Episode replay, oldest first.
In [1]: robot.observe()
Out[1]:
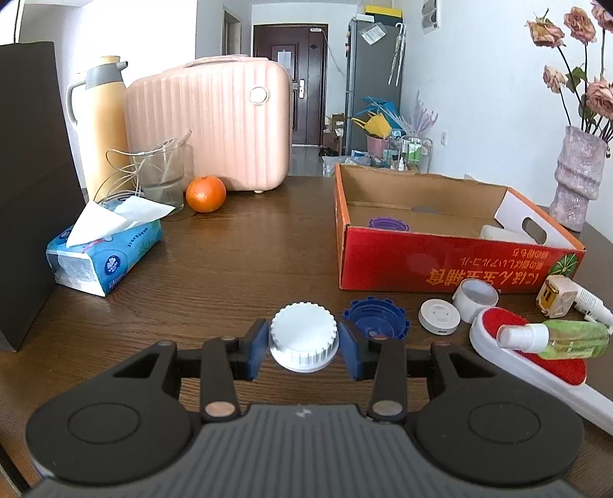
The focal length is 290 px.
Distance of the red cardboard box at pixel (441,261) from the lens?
~25.4 centimeters
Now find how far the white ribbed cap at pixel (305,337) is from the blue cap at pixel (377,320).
~11.2 centimeters
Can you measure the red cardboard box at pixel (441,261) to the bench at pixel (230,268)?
~22.1 centimeters
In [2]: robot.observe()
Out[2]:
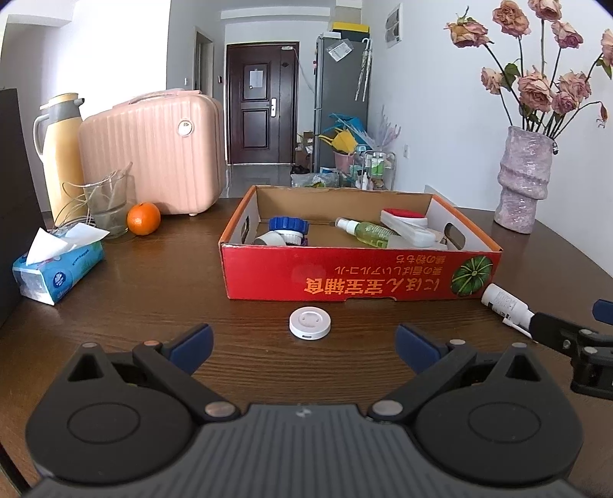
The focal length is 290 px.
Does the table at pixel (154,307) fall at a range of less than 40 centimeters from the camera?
yes
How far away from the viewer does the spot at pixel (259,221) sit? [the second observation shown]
~50.9 centimeters
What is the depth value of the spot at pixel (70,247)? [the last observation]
~28.6 centimeters
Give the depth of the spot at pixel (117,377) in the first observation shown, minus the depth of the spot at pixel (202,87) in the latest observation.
-327.2 centimeters
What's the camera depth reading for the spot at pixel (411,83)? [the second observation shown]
~160.5 centimeters
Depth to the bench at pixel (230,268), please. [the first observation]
~31.2 centimeters
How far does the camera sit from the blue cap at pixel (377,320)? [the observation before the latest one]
~23.5 centimeters
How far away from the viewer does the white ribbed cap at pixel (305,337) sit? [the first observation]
~14.2 centimeters
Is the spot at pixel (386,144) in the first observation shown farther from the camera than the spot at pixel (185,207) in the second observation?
yes
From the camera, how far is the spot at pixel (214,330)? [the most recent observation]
~27.3 centimeters
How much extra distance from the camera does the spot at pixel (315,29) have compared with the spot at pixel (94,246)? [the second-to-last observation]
~325.5 centimeters
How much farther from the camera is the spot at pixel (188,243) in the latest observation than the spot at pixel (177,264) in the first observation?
12.3 centimeters
